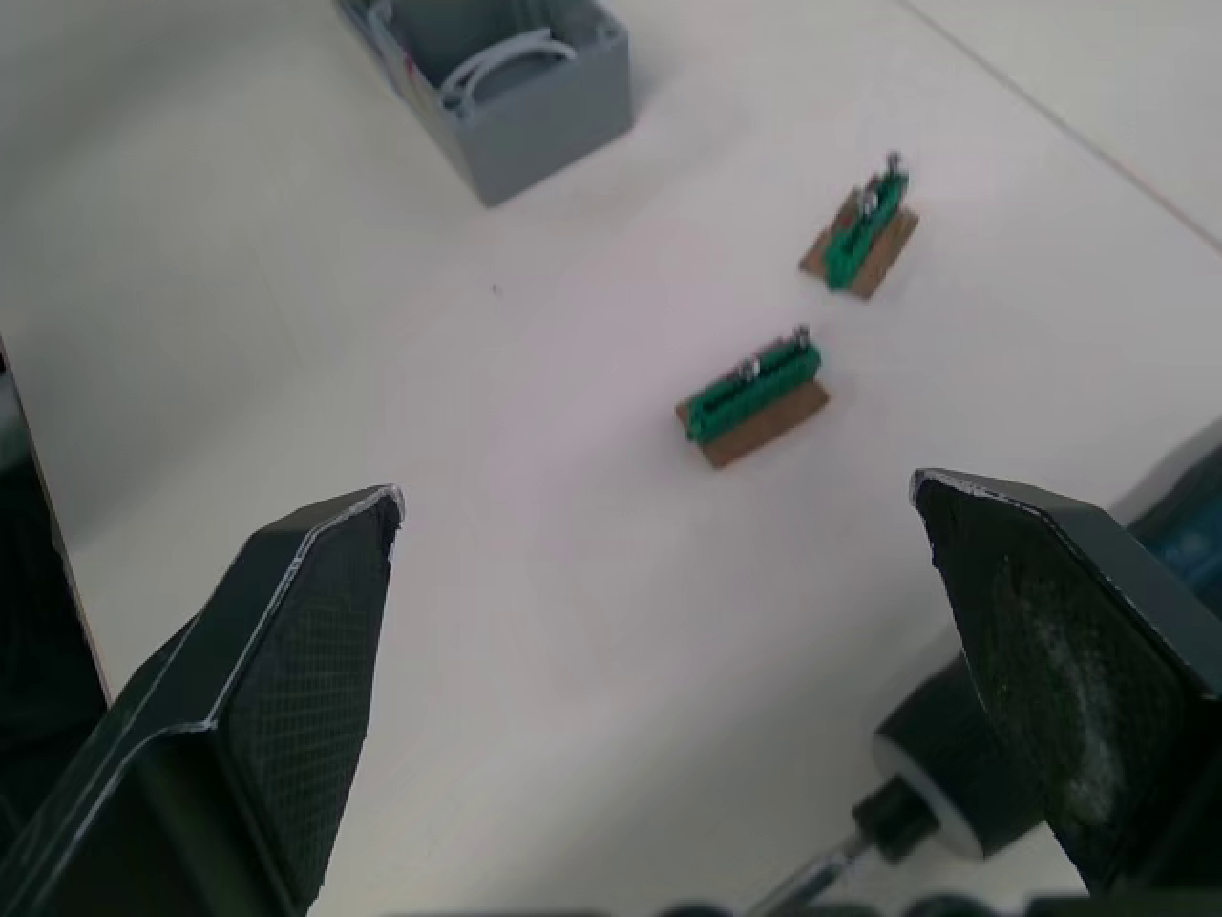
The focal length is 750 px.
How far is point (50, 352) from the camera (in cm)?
29.3
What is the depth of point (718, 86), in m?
0.31
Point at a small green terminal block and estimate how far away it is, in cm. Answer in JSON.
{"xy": [791, 362], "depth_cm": 23.3}
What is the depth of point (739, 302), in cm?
26.3
